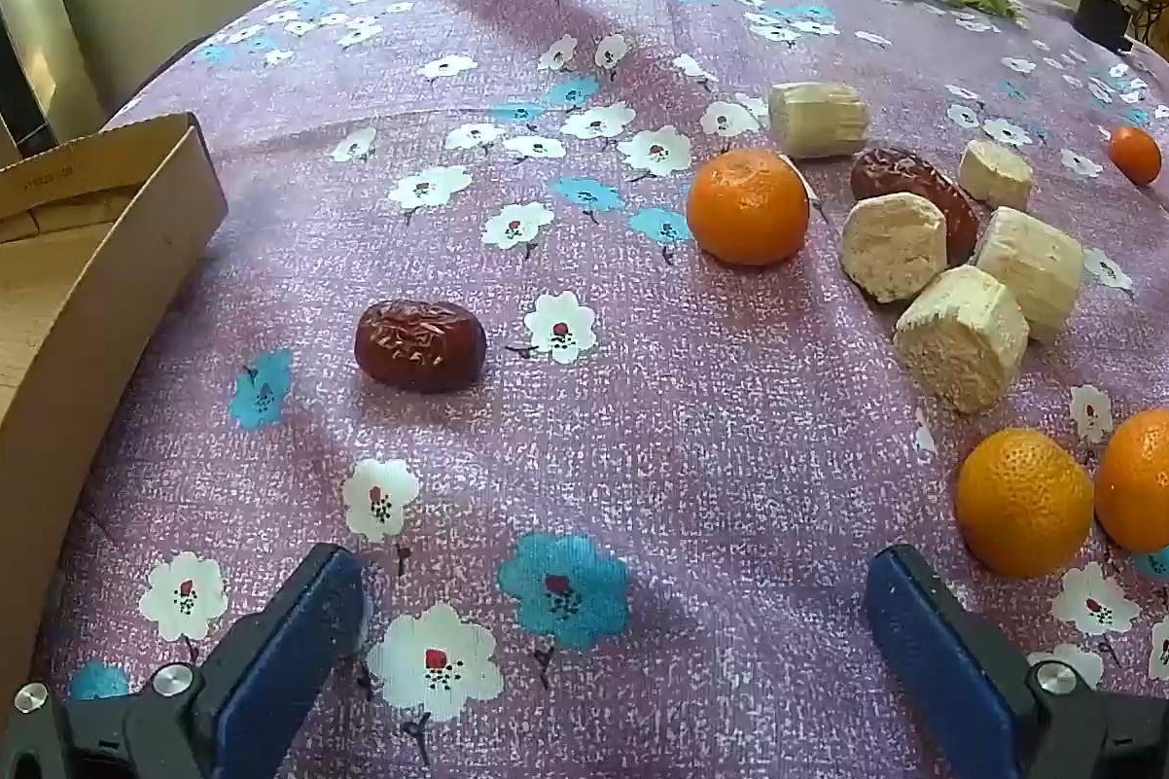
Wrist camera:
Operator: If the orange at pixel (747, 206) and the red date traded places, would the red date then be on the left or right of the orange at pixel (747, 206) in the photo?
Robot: Right
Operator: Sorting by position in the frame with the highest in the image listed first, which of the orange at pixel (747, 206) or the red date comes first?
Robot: The orange
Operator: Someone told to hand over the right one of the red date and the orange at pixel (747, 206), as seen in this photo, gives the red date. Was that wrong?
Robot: Yes
